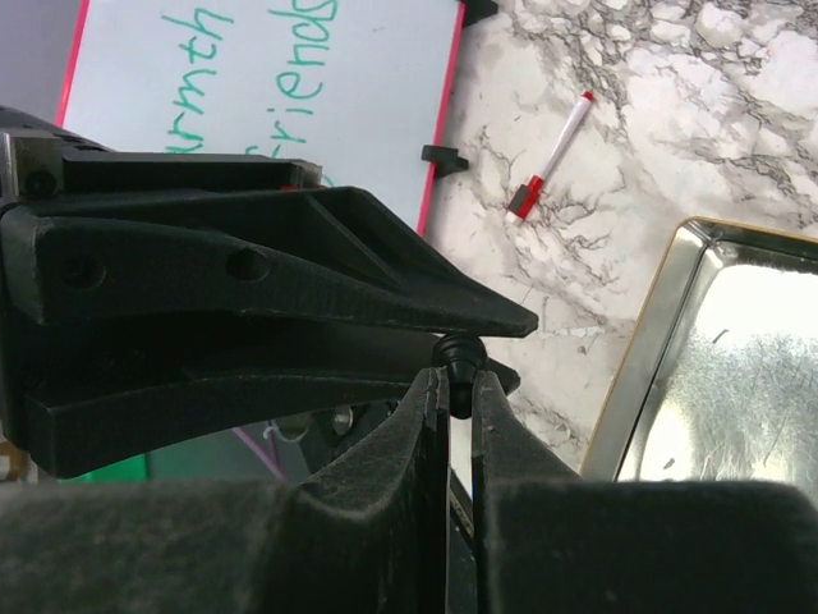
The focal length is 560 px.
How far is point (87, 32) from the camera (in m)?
0.431
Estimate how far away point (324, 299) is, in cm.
14.1
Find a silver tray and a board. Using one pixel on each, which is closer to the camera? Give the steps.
Silver tray: at (753, 380), depth ≈ 30.7 cm
Board: at (309, 79), depth ≈ 46.8 cm
Compare the depths: 30.7 < 46.8
Closer to the camera: silver tray
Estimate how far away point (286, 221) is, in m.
0.163
